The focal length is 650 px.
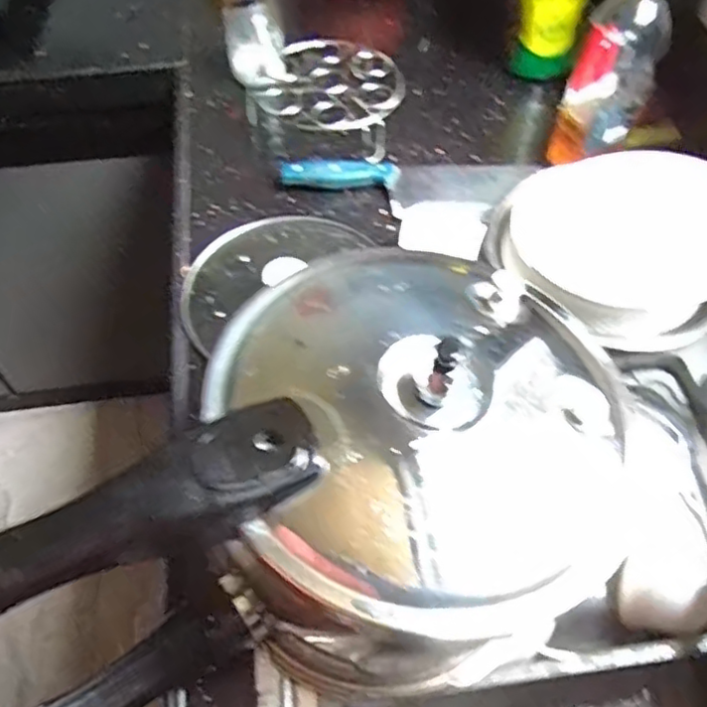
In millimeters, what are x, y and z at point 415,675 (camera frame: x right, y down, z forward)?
(43, 226, 446)

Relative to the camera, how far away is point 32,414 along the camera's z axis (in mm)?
1453

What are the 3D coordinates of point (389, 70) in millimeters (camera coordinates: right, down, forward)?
(42, -329, 770)

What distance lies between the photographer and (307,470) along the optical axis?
328mm

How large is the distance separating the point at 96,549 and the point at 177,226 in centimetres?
43.9

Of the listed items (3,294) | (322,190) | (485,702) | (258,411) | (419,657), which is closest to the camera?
(258,411)

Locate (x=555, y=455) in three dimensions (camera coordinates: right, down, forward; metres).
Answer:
(0.147, 0.075, 0.473)

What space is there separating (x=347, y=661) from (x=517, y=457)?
19.0 centimetres

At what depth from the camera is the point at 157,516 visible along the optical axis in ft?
1.037

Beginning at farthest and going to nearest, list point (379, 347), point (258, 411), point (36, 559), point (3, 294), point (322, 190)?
1. point (3, 294)
2. point (322, 190)
3. point (379, 347)
4. point (258, 411)
5. point (36, 559)

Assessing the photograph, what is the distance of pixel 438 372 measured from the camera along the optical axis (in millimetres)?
364

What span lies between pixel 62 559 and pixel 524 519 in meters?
0.321

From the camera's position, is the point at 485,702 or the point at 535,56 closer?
the point at 485,702

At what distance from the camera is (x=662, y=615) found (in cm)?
48.3

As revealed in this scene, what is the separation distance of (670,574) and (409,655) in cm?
20.4

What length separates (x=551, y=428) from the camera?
0.469 meters

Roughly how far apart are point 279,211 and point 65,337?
2.932ft

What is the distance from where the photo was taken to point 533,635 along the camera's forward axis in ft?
1.605

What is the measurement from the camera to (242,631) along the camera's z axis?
426mm

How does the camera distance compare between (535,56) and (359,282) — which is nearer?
(359,282)

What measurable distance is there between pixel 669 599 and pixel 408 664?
0.202m

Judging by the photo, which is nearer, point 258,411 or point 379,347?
point 258,411

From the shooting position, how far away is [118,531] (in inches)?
12.29
